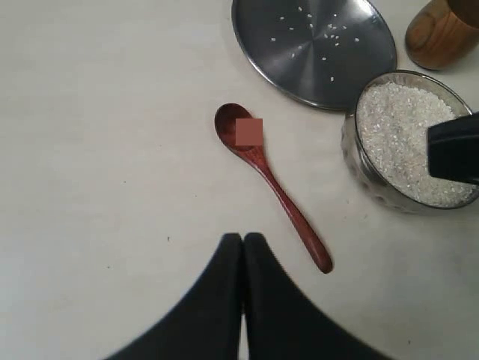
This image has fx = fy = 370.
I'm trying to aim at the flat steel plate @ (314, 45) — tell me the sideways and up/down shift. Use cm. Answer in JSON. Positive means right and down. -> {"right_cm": 8.8, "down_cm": -4.9}
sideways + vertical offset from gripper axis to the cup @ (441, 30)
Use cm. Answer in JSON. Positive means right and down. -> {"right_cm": 22.1, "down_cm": -6.5}
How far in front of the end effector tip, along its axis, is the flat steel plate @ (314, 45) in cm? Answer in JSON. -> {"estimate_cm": 35.2}
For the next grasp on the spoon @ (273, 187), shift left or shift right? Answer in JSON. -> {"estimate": "right"}
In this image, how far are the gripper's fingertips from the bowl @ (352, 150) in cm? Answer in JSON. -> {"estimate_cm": 23.4}
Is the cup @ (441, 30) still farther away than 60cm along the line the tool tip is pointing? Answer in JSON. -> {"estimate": false}
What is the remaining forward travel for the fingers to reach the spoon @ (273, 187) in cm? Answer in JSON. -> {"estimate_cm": 21.2}
